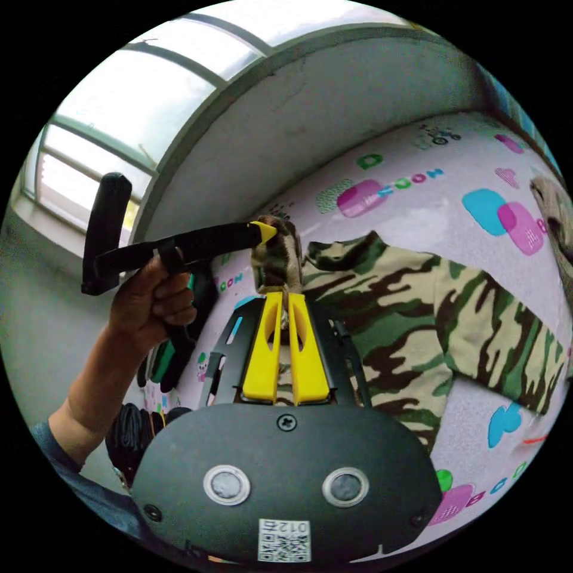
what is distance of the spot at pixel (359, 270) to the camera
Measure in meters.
0.291 meters
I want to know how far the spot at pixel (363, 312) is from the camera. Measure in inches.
10.4 inches
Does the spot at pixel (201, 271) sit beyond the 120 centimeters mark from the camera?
no
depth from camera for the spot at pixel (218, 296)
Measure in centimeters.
61.0 centimeters
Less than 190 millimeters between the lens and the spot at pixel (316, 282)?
no
